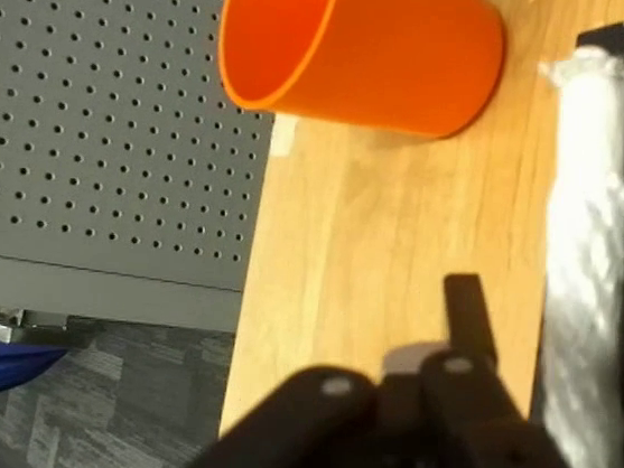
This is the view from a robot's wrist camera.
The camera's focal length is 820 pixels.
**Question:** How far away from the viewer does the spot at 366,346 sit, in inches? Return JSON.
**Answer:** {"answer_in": 13.4}

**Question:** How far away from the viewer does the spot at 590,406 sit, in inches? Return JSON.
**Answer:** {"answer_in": 5.8}

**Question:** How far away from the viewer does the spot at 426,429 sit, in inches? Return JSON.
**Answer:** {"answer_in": 4.6}

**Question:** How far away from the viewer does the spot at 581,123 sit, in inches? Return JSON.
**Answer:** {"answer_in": 6.6}

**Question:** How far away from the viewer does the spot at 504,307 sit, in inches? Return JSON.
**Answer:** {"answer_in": 11.0}

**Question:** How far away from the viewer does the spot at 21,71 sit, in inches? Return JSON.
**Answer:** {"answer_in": 35.5}

